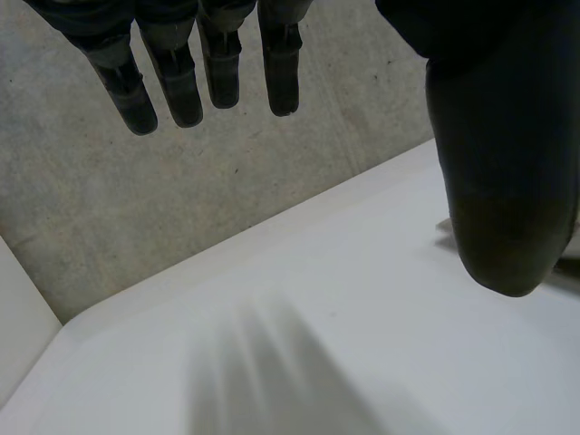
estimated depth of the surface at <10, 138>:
0.508 metres
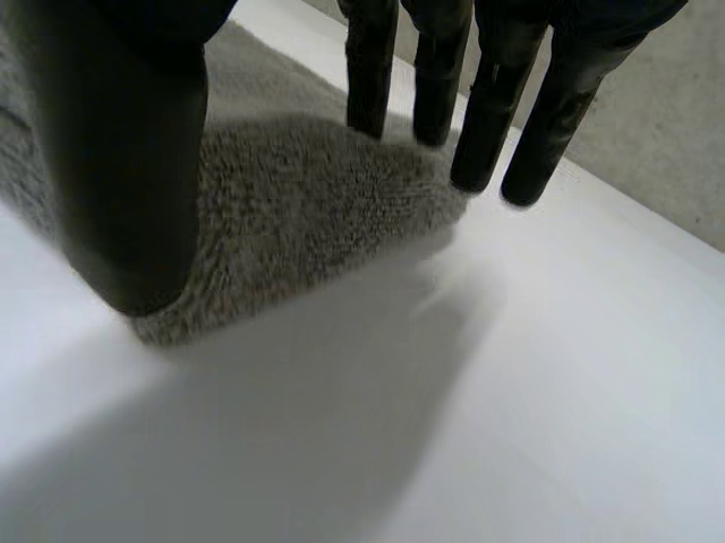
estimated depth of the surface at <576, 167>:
0.578 metres
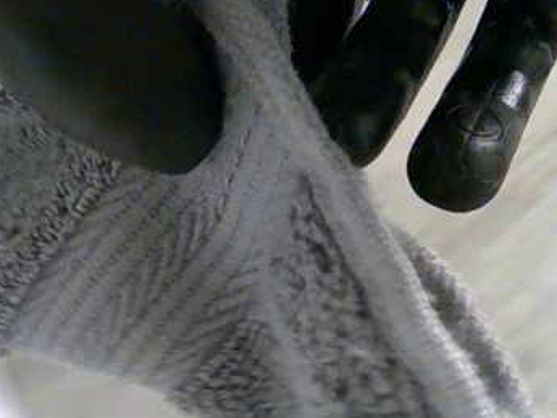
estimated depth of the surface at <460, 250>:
0.622 metres
